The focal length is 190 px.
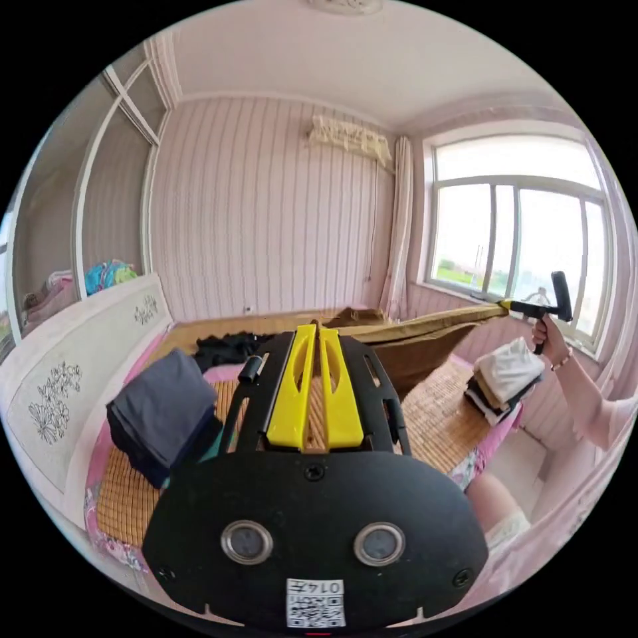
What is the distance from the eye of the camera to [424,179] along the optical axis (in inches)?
67.61

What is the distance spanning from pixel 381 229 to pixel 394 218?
247 mm

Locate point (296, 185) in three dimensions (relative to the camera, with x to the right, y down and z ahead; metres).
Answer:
(-0.252, -1.420, 1.578)

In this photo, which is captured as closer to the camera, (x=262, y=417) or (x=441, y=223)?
(x=262, y=417)

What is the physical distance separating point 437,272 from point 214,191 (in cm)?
263.9

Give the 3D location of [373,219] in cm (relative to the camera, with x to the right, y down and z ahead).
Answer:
(66.5, -133.6, 208.4)

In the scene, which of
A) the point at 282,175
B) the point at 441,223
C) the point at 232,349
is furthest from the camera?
the point at 441,223

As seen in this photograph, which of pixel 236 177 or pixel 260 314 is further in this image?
pixel 260 314

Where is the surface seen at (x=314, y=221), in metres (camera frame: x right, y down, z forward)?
(-0.067, -1.116, 1.828)

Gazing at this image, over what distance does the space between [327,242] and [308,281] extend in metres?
0.495

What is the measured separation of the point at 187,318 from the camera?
1.616 meters

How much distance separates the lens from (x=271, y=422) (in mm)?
65

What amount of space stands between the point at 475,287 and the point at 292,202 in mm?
2156

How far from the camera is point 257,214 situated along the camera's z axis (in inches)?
61.44

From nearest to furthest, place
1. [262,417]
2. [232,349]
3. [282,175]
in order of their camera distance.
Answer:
[262,417]
[232,349]
[282,175]

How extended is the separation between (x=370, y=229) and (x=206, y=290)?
2.004 m

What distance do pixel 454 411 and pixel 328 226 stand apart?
201.3cm

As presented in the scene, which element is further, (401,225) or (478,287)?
(401,225)

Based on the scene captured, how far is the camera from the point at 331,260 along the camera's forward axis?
209.0 centimetres

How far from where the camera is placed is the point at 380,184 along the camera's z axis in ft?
6.268

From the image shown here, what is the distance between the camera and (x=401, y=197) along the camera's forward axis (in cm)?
192.5

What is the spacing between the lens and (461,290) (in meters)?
1.730

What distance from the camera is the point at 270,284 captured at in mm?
1913
